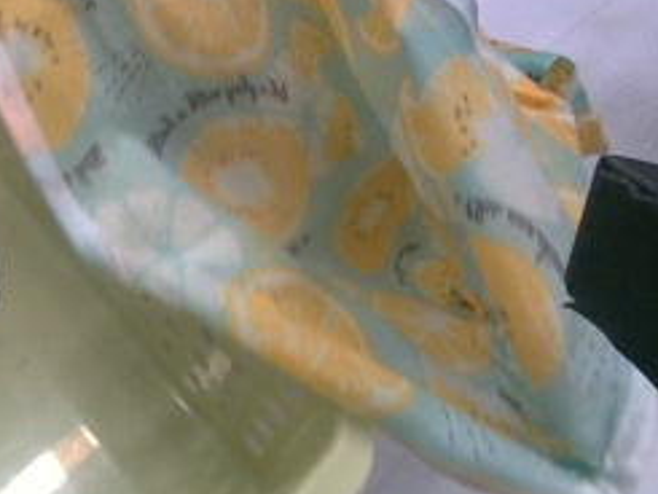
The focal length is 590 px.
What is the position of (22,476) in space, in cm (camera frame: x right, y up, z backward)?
(-10.2, -7.7, -18.4)

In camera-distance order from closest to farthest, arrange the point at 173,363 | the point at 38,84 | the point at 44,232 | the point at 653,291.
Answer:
the point at 653,291
the point at 38,84
the point at 173,363
the point at 44,232

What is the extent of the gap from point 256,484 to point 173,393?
0.044m

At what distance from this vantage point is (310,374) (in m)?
0.142

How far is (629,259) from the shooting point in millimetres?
81

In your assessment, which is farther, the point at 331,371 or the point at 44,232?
the point at 44,232

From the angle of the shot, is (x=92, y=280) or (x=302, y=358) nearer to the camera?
(x=302, y=358)

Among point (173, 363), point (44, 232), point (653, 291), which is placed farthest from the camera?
point (44, 232)

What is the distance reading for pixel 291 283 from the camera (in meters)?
0.161

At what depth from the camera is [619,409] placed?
0.150 m

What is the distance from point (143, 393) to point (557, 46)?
0.367 m

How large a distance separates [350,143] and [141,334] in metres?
0.105

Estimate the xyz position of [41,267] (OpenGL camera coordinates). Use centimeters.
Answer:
(-11.9, -0.9, -22.7)

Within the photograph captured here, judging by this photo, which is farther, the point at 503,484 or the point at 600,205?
the point at 503,484

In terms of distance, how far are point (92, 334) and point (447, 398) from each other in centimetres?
13.8

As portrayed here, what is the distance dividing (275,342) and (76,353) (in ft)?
0.361

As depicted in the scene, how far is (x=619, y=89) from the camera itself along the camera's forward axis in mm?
416

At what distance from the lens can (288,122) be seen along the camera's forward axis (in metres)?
0.193

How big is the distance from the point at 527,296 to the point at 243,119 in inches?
3.88

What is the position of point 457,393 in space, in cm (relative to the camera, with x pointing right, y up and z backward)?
(3.2, -3.7, -15.5)

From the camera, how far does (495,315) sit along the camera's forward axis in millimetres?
151

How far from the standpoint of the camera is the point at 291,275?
0.164m

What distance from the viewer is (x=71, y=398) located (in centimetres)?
20.3
